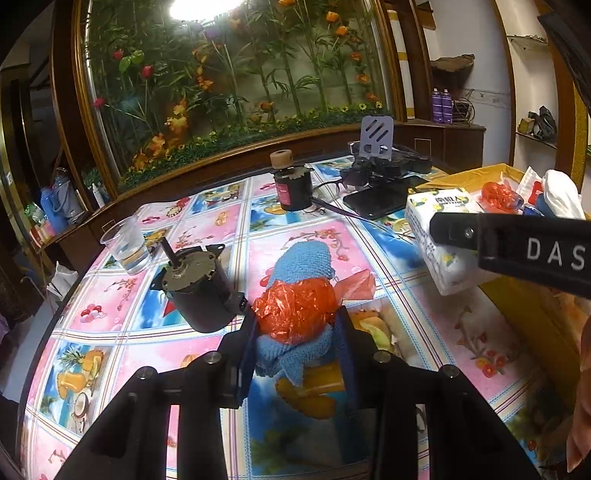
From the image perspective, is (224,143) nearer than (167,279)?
No

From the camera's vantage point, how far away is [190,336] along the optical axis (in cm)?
19.6

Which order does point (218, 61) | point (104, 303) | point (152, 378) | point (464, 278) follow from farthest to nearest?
point (218, 61)
point (104, 303)
point (464, 278)
point (152, 378)

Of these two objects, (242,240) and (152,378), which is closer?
(152,378)

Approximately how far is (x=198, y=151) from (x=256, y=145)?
0.336 metres

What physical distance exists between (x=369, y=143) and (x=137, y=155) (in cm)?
136.0

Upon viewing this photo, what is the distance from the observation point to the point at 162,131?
1.062 meters

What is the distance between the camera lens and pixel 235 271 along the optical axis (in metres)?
0.266

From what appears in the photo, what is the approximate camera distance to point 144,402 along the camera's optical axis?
4.8 cm

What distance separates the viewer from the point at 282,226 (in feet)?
1.094

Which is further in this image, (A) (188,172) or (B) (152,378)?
(A) (188,172)

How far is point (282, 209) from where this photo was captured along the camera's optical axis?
38.2 centimetres

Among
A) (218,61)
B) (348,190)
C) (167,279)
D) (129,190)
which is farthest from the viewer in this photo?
(129,190)

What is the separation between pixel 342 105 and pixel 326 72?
0.731 feet

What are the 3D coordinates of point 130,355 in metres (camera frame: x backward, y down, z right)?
(-0.180, 0.120, -0.176)

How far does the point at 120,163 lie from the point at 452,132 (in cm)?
203.3

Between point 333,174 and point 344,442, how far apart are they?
0.467 metres

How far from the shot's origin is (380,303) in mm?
188

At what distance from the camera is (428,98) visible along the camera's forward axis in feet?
3.619

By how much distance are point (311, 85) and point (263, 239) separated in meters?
1.197

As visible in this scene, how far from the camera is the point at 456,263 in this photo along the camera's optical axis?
106 millimetres

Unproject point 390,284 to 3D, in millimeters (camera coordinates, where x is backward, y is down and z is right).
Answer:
(-202, 41, 89)

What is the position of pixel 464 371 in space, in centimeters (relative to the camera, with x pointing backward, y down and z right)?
(-11.4, 9.2, 12.1)
